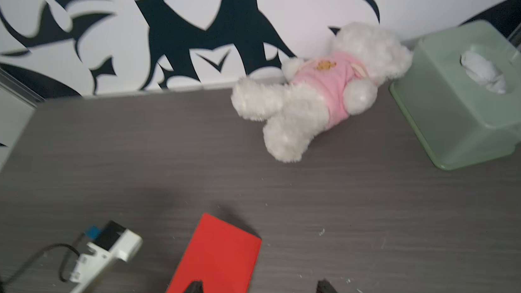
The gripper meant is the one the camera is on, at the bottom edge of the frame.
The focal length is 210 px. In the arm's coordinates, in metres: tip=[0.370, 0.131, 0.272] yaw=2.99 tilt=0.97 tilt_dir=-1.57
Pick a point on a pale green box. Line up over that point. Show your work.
Pale green box: at (470, 124)
Where the gripper would land: (300, 291)
Gap right in the picture ≈ 0.252 m
Gap up in the picture ≈ 0.193 m
Picture right, in the arm's axes = (cos(yaw), sin(yaw)) = (cos(2.99), sin(2.99)) = (-0.989, 0.151)
Picture up, in the arm's axes = (-sin(yaw), cos(yaw)) = (-0.151, -0.989)
Move = gap right · picture right + gap up · picture up = 0.252 · (-0.989, 0.151) + 0.193 · (-0.151, -0.989) = (-0.278, -0.153) m
Target = tip + move = (0.370, 0.131) + (-0.278, -0.153) = (0.092, -0.022) m
Distance to move = √((-0.278)² + (-0.153)²) = 0.317 m
Lined up before the move (within 0.02 m)? 0.317 ≥ 0.02, so no
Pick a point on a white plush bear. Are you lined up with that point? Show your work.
White plush bear: at (329, 90)
Where the gripper would land: (300, 291)
Gap right in the picture ≈ 0.070 m
Gap up in the picture ≈ 0.262 m
Picture right, in the arm's axes = (cos(yaw), sin(yaw)) = (cos(2.99), sin(2.99)) = (-0.989, 0.151)
Picture up, in the arm's axes = (-sin(yaw), cos(yaw)) = (-0.151, -0.989)
Move = gap right · picture right + gap up · picture up = 0.070 · (-0.989, 0.151) + 0.262 · (-0.151, -0.989) = (-0.109, -0.249) m
Target = tip + move = (0.370, 0.131) + (-0.109, -0.249) = (0.261, -0.118) m
Distance to move = √((-0.109)² + (-0.249)²) = 0.272 m
Lined up (within 0.02 m)? 0.272 ≥ 0.02, so no
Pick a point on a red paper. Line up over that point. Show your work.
Red paper: at (221, 254)
Where the gripper would land: (300, 291)
Gap right in the picture ≈ -0.115 m
Gap up in the picture ≈ 0.046 m
Picture right, in the arm's axes = (cos(yaw), sin(yaw)) = (cos(2.99), sin(2.99)) = (-0.989, 0.151)
Picture up, in the arm's axes = (-sin(yaw), cos(yaw)) = (-0.151, -0.989)
Move = gap right · picture right + gap up · picture up = -0.115 · (-0.989, 0.151) + 0.046 · (-0.151, -0.989) = (0.107, -0.063) m
Target = tip + move = (0.370, 0.131) + (0.107, -0.063) = (0.477, 0.068) m
Distance to move = √(0.107² + (-0.063)²) = 0.124 m
Lined up before the move (within 0.02 m)? 0.124 ≥ 0.02, so no
